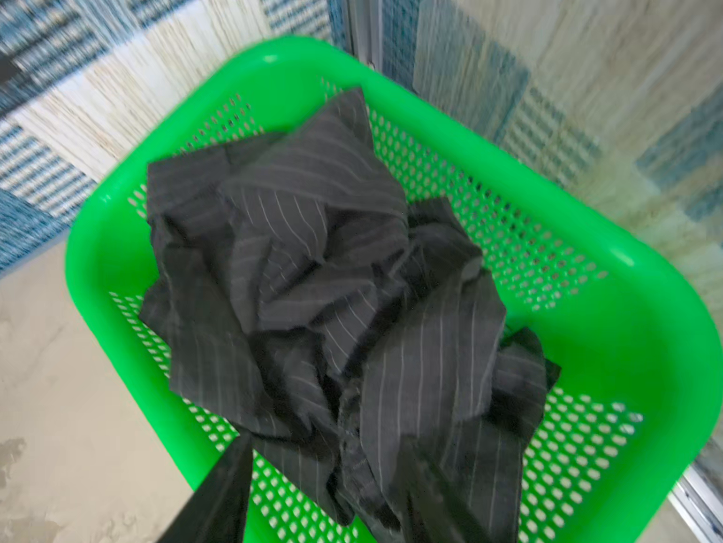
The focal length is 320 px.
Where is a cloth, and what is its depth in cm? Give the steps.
Pixel: (322, 304)
Endpoints: (232, 422), (482, 263)
Size in the image = √((482 - 232)² + (422 - 263)²) = 296 px
Physical size ≈ 19.3 cm
Distance = focal length · physical size / size in the image = 320 · 19.3 / 296 = 20.9 cm
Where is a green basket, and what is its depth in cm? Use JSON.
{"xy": [619, 320], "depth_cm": 18.7}
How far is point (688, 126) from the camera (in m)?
0.15
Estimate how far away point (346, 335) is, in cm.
22.3
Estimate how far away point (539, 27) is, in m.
0.20
